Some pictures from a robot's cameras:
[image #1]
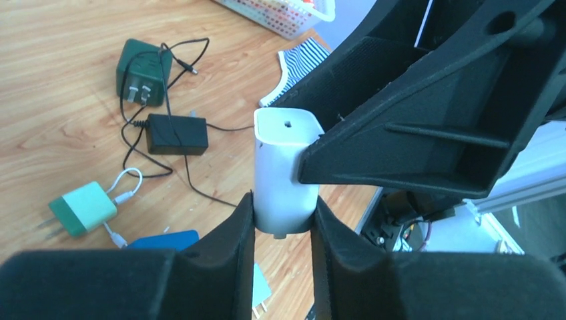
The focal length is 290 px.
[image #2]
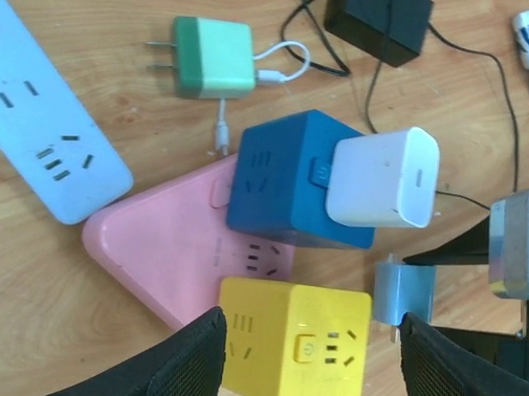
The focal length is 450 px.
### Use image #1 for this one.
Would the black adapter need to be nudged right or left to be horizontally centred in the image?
right

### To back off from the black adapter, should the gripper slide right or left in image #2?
left

